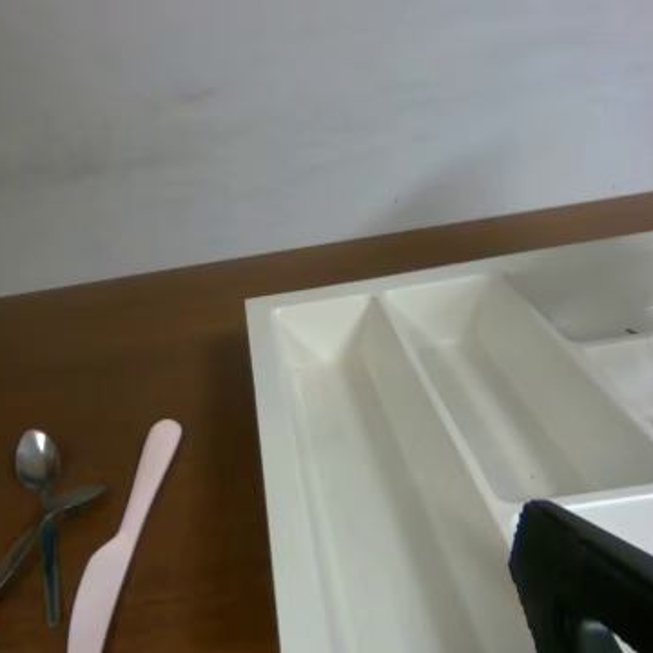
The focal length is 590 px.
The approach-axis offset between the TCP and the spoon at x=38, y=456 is 22.5 cm.
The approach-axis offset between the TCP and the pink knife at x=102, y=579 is 14.2 cm.
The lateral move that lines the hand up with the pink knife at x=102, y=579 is 7.0 cm left.
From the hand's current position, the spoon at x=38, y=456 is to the left.
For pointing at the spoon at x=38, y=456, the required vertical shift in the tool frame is down.
